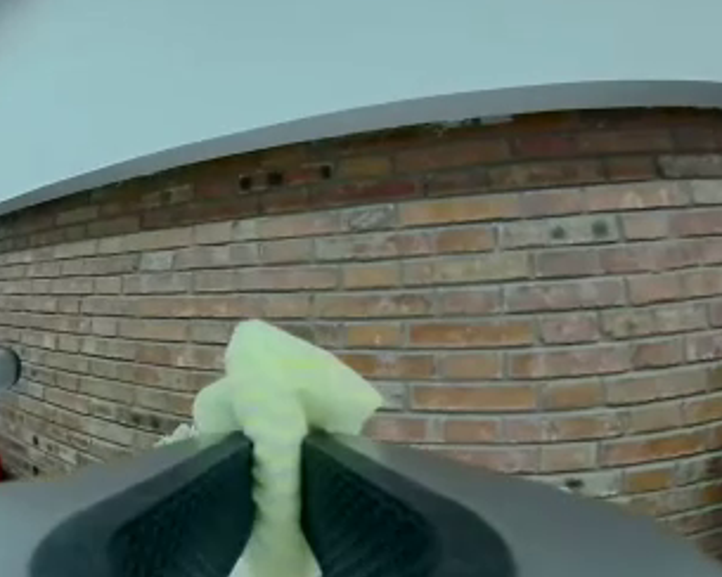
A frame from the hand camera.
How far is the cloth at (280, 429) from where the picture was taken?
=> 0.100 m
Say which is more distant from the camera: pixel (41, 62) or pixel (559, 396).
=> pixel (41, 62)
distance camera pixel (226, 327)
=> 0.780 m
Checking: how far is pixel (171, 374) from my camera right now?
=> 0.797 m
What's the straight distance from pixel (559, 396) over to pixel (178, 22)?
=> 1.231 m
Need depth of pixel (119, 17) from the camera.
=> 0.761 m
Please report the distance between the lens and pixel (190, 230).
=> 0.815 m
